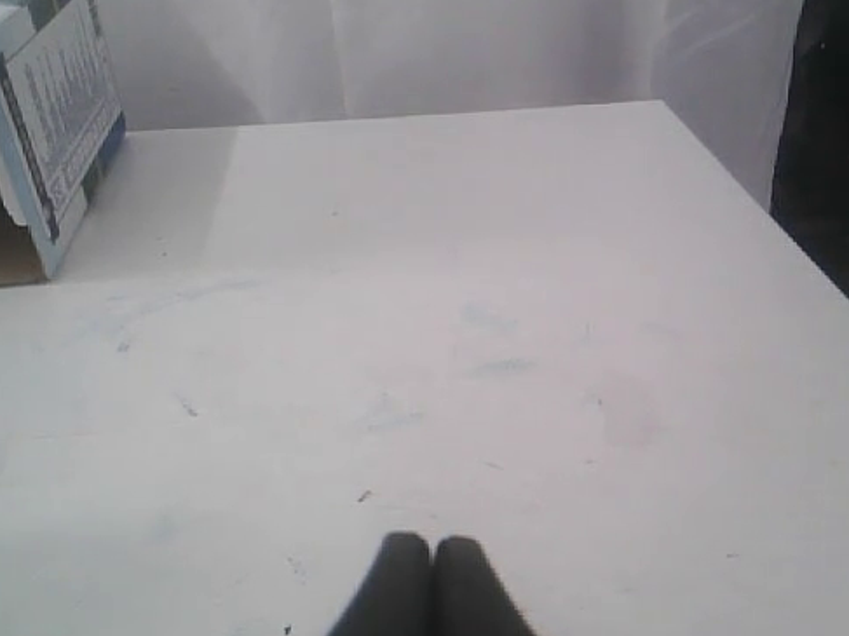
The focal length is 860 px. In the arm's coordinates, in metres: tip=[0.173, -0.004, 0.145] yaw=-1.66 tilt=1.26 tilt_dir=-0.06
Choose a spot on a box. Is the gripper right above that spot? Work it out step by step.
Box: pixel (42, 87)
Where the gripper would land: below the picture
Gap right in the picture: about -0.198 m
Gap up in the picture: about 0.358 m
Picture right, in the arm's axes = (cos(yaw), sin(yaw)) = (cos(-1.66), sin(-1.66)) = (-0.089, -0.996)
Picture up, in the arm's axes = (-sin(yaw), cos(yaw)) = (0.996, -0.089)
Move = gap right * picture right + gap up * picture up = -0.198 * (-0.089, -0.996) + 0.358 * (0.996, -0.089) = (0.374, 0.165) m
Target = tip + move = (0.173, -0.004) + (0.374, 0.165) = (0.547, 0.161) m
Length of the move = sqrt(0.374^2 + 0.165^2) = 0.409 m
Lined up (within 0.02 m)? 0.409 >= 0.02, so no
